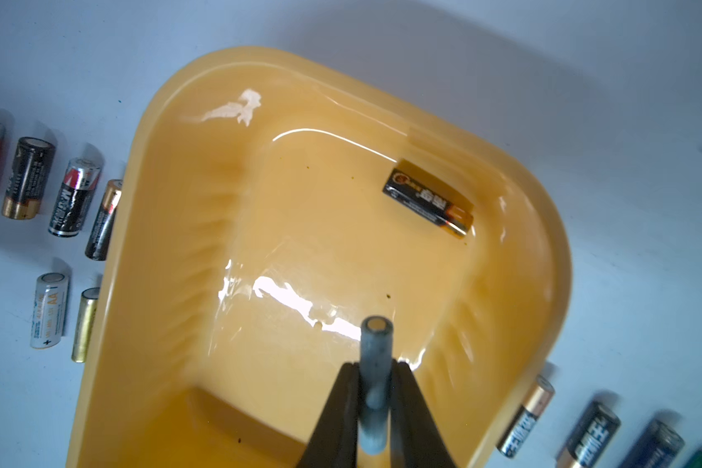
- Determine the left-right offset of the gold battery seen at column 89, row 297 from the fingertips.
- Left: 18.0 centimetres
- side-to-side offset of the pale grey battery seen at column 53, row 282 from fingertips
- Left: 20.9 centimetres
- Would the gold battery seen at column 89, row 297 remain out ahead of the end effector after it moves 4 centimetres forward? (Y/N)
- Y
- Forward distance along the approach axis, fingertips to the pale grey battery seen at column 53, row 282?
- Approximately 8.2 centimetres
